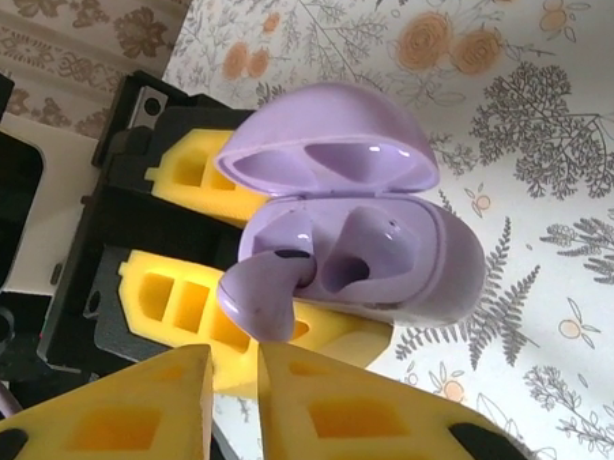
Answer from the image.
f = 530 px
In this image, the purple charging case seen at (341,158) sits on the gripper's right.
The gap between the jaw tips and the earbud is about 1.4 cm.
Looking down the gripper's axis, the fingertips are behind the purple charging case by 1.9 cm.
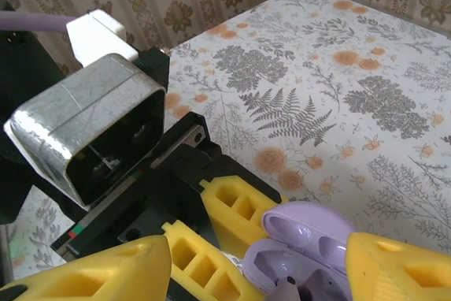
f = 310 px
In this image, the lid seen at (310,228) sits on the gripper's right.
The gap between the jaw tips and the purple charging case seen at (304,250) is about 4.2 cm.
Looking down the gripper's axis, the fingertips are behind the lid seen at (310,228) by 2.4 cm.
